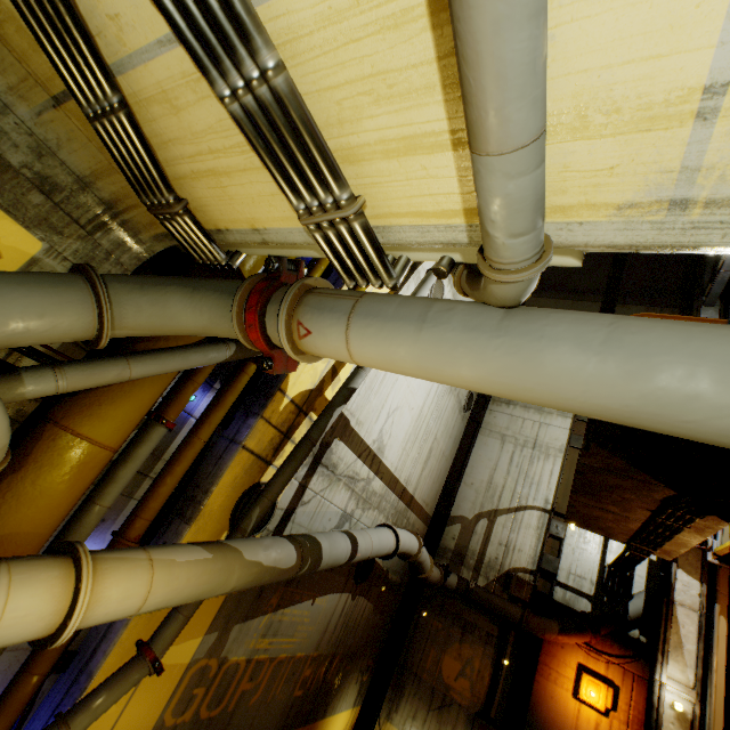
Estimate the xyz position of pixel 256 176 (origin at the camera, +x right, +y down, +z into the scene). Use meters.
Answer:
(-0.66, -1.15, 2.22)

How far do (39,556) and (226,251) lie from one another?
2.65m

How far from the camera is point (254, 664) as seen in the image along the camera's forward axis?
6.04 metres

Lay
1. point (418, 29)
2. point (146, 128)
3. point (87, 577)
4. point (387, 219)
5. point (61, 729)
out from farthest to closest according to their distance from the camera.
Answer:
point (61, 729), point (87, 577), point (146, 128), point (387, 219), point (418, 29)

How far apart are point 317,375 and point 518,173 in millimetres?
4995

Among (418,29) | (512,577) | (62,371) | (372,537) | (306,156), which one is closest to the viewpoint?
(418,29)

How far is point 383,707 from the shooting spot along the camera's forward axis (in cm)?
1029

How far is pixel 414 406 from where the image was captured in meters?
9.55

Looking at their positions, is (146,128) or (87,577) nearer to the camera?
(146,128)

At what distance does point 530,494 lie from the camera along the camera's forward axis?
39.4 feet

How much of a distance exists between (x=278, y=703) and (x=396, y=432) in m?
5.64

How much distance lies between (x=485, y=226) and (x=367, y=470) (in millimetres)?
7185

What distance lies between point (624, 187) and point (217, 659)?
705 centimetres

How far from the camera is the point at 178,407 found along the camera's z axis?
4.11 m

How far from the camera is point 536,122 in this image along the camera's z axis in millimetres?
1150

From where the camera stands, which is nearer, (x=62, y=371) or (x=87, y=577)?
(x=87, y=577)

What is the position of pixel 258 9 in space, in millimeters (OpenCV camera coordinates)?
(-421, -1401, 1439)

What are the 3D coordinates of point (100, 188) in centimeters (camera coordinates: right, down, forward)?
(-217, -145, 299)

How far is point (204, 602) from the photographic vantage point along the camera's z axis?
4906 millimetres

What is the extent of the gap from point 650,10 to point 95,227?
12.3 ft

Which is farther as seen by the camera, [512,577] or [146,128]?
[512,577]

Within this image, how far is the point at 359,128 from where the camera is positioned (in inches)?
65.4

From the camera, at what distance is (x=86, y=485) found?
10.7ft
